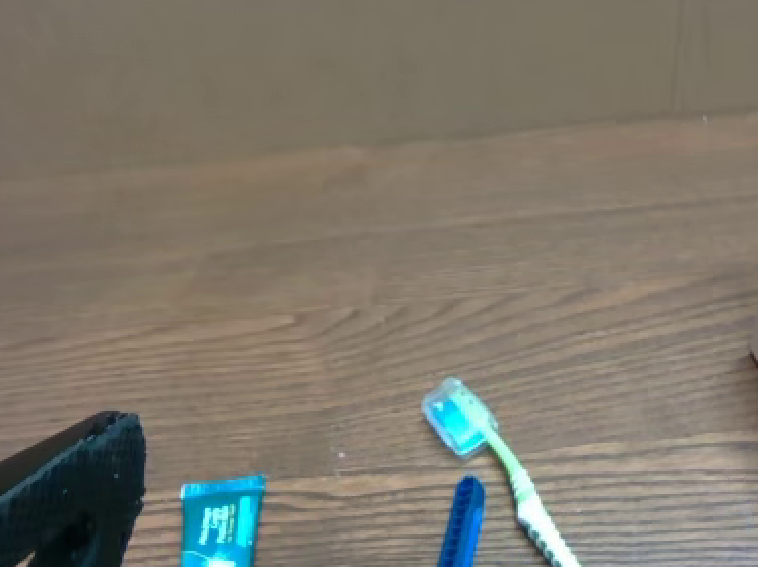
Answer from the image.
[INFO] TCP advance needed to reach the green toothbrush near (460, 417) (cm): 16.2
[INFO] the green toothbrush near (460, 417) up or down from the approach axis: down
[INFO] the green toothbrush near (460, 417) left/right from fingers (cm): right: 0.3
